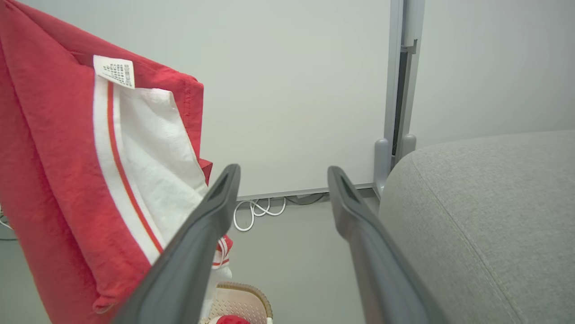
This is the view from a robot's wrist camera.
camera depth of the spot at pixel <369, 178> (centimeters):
72.9
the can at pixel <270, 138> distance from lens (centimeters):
Not in view
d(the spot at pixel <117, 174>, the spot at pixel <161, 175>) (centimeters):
3.2
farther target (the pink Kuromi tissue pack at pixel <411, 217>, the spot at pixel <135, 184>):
Not in the image
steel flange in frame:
No
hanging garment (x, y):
<54, 157>
